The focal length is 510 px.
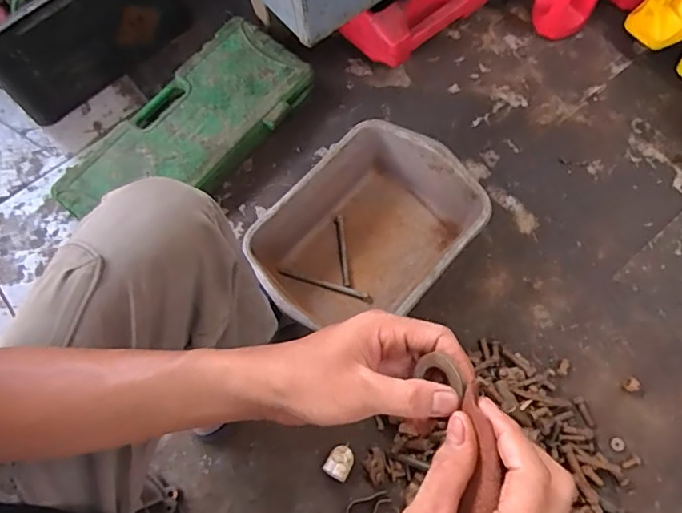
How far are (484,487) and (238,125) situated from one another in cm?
79.3

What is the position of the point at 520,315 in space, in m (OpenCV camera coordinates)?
(0.294, 0.096, 0.840)

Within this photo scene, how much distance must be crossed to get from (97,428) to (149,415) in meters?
0.035

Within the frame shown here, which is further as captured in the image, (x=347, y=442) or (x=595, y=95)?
(x=595, y=95)

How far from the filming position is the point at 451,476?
25.8 centimetres

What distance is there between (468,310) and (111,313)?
60.2cm

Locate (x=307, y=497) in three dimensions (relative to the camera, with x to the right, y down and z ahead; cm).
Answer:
(-4.8, 34.9, 74.7)

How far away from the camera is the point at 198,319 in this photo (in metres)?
0.452

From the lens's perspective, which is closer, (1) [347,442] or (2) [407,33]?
(1) [347,442]

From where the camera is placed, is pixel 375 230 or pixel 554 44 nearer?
pixel 375 230

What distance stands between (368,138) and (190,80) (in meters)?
0.354

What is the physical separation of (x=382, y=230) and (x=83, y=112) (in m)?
0.624

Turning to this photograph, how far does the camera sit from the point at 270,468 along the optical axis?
76.4 cm

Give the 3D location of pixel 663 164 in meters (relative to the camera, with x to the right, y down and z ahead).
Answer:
(0.582, -0.166, 0.930)

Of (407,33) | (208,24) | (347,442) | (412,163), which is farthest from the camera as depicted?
(208,24)

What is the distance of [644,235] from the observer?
880 mm

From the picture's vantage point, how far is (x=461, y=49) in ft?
3.430

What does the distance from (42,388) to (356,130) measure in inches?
24.84

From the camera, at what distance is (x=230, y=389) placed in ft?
1.036

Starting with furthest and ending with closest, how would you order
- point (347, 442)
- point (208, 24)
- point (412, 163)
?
point (208, 24)
point (412, 163)
point (347, 442)

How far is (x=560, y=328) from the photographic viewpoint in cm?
83.2

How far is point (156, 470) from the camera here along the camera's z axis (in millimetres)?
763

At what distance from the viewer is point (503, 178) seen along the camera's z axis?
0.938 m
